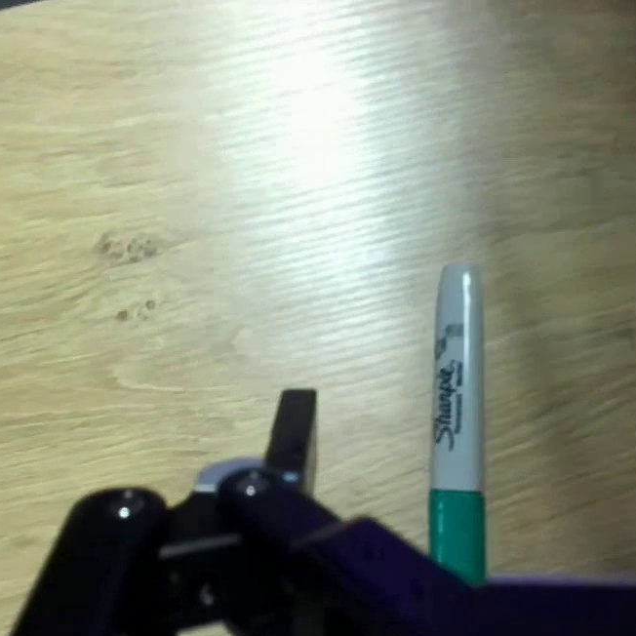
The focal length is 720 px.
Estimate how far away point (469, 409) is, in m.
0.273
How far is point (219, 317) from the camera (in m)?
0.288
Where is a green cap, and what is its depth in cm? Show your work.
Location: (457, 531)
Opposite edges: (429, 537), (485, 536)
Size in pixels = √((485 - 429)² + (537 - 536)²) = 56 px
Real size ≈ 2.1 cm
Distance = focal length · real size / size in pixels = 720 · 2.1 / 56 = 27.0 cm
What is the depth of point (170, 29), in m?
0.312
